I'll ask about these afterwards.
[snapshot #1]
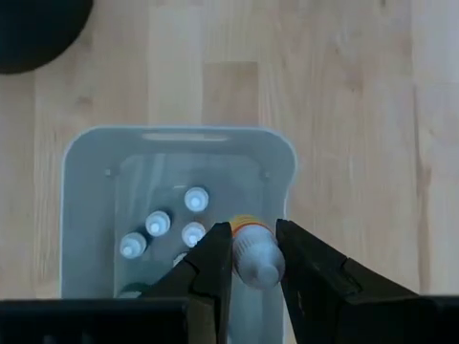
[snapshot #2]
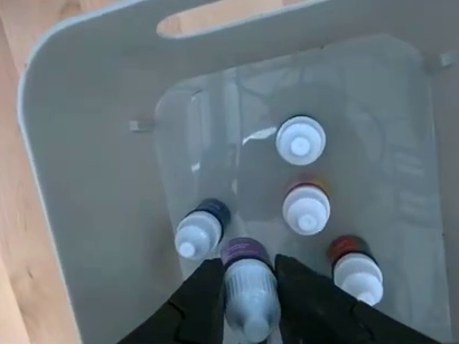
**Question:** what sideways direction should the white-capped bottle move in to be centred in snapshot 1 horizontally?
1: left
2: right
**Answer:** 2: right

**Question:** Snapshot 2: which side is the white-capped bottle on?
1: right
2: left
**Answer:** 1: right

